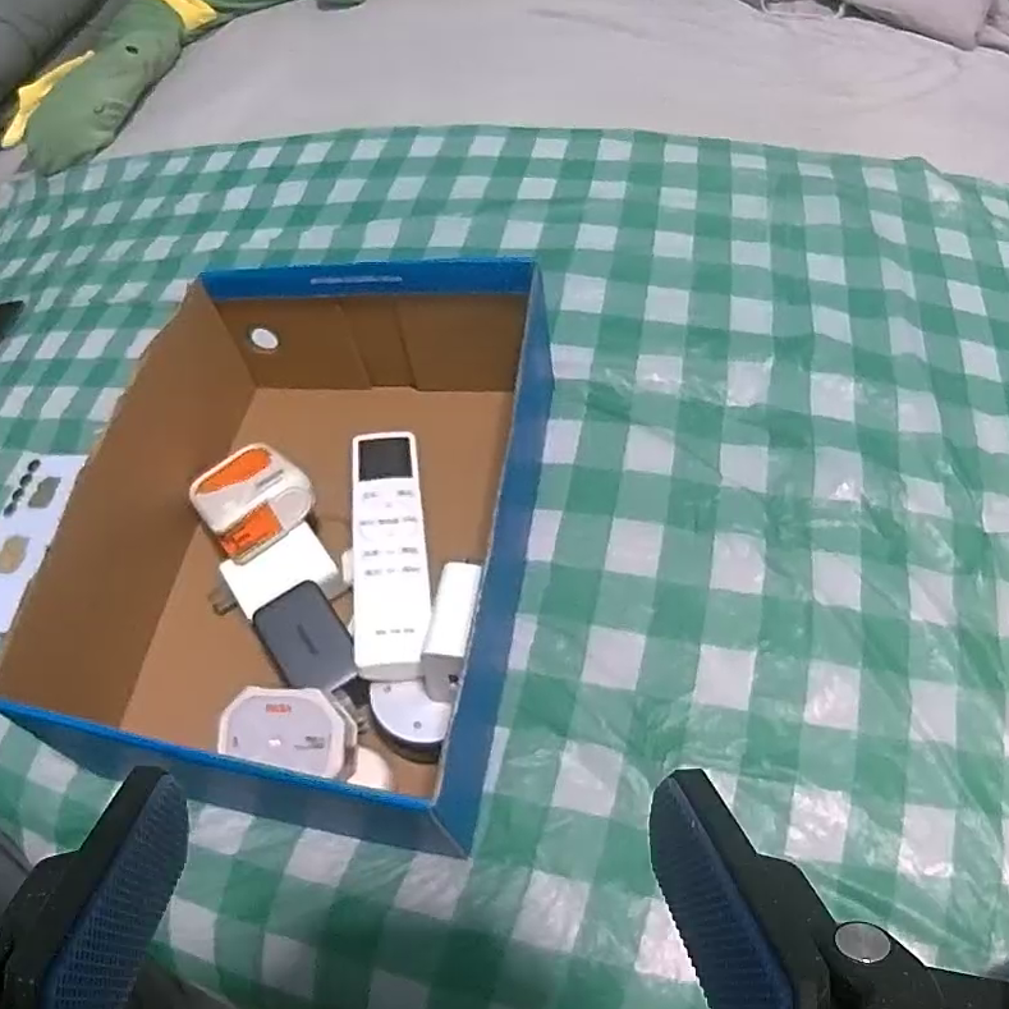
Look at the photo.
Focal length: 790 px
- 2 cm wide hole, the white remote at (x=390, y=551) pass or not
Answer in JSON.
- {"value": false}
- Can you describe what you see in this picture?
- An open blue cardboard box holding a white remote and various small gadgets sits on a green and white checked cloth, with two gripper fingers in the foreground.
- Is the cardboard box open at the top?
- Yes, the box is open at the top.
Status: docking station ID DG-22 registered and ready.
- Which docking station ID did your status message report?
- The status message reported docking station ID DG-22.
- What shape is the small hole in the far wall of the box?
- Round.
